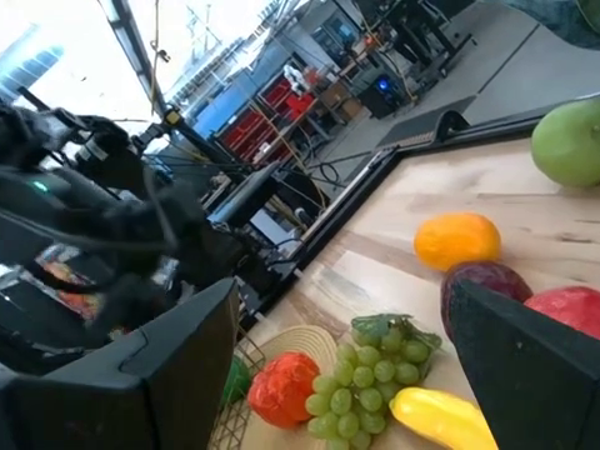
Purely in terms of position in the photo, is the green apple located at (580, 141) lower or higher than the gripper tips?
In the photo, the green apple located at (580, 141) appears higher than the gripper tips.

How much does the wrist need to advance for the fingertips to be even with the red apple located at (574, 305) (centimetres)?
7.5 cm from the fingertips.

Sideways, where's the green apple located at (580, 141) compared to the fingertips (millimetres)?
211 mm to the right to line up with the green apple located at (580, 141).

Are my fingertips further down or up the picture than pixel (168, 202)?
In the picture, the fingertips appear further down.

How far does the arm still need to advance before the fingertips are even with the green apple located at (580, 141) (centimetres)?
That'd be 23.7 cm.

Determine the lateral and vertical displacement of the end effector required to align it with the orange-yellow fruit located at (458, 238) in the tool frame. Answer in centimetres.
To center the orange-yellow fruit located at (458, 238) on the tool axis, the gripper moves 12.5 cm to the right and 8.3 cm down.

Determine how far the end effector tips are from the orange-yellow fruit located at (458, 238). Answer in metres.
It's 0.289 m.

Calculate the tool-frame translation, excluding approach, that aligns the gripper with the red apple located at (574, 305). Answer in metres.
To line the gripper up with the red apple located at (574, 305) in its own frame, it should move 0.119 m to the right and 0.049 m down.

